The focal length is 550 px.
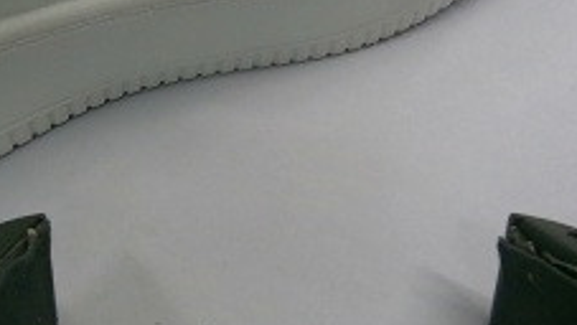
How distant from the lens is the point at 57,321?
0.293ft

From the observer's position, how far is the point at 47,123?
0.127 m

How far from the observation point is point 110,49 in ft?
0.403

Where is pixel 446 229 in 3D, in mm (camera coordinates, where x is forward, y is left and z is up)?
(120, -33, -14)

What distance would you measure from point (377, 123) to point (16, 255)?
0.304 ft

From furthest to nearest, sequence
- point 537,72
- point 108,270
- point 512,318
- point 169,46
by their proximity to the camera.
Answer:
1. point 537,72
2. point 169,46
3. point 108,270
4. point 512,318

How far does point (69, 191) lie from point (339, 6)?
0.080m

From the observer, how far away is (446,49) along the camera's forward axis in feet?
0.533

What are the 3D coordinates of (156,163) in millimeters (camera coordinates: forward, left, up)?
(126, 31, 0)

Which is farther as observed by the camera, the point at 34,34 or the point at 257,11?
the point at 257,11

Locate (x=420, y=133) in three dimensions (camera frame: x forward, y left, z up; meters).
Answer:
(0.139, -0.031, 0.007)

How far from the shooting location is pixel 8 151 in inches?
4.94

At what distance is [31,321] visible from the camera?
7.4 cm

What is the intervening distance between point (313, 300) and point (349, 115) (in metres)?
0.054

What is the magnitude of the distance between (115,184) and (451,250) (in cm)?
7.3

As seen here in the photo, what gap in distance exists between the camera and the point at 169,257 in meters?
0.109

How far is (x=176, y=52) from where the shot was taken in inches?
5.23

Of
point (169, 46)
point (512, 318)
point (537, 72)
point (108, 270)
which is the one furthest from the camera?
point (537, 72)

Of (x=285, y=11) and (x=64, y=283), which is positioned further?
(x=285, y=11)

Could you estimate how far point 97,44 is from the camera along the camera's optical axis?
0.394 feet

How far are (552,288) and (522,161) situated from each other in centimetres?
6.4

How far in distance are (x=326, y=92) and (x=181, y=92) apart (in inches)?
1.47
